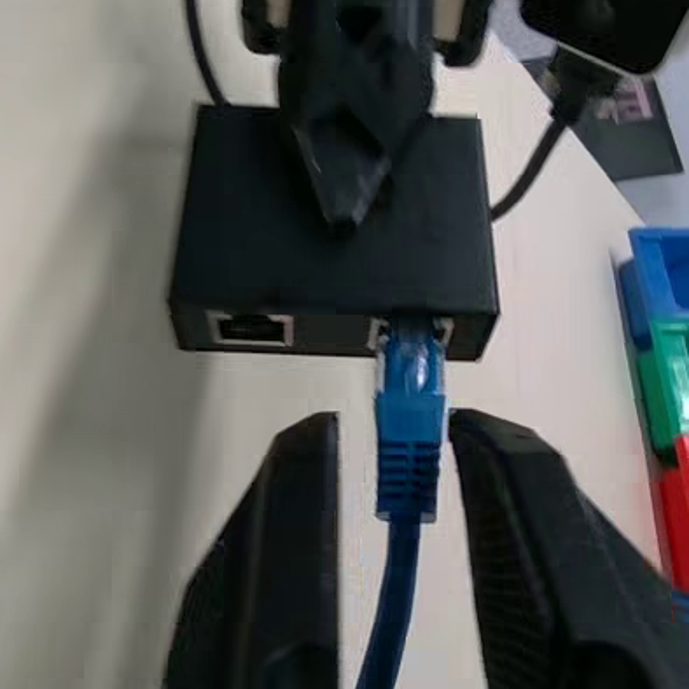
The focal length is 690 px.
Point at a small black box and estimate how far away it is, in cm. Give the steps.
Pixel: (268, 282)
Edges: (183, 227), (490, 238)
Size in the image = √((490 − 183)² + (238 − 227)²) = 307 px
Physical size ≈ 5.2 cm
Distance = focal length × physical size / size in the image = 690 × 5.2 / 307 = 11.7 cm
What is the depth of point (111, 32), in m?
0.24
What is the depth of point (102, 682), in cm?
16.0
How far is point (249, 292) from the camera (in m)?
0.11
